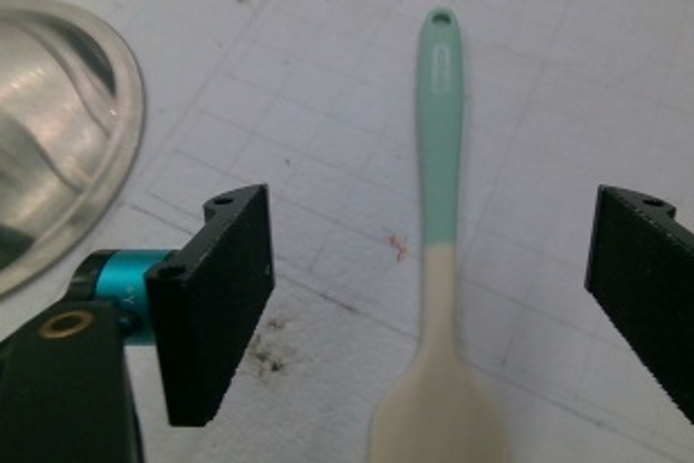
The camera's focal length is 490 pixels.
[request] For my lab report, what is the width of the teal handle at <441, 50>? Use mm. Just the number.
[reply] 17
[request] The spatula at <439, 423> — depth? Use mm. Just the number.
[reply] 148
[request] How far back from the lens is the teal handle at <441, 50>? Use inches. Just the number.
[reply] 8.2
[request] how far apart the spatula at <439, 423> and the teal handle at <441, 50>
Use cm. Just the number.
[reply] 14.4
